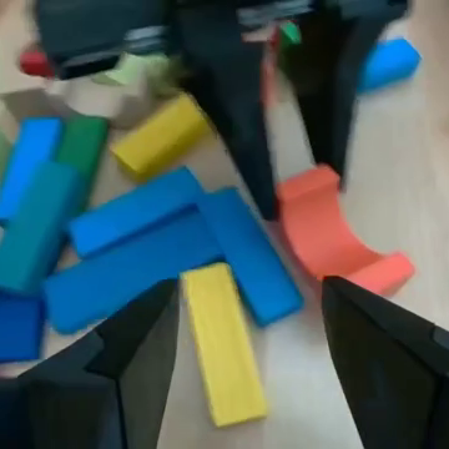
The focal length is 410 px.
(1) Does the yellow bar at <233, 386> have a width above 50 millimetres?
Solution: No
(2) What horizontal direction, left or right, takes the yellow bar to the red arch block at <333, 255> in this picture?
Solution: Right
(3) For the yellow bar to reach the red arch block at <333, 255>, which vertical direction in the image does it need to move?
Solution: Up
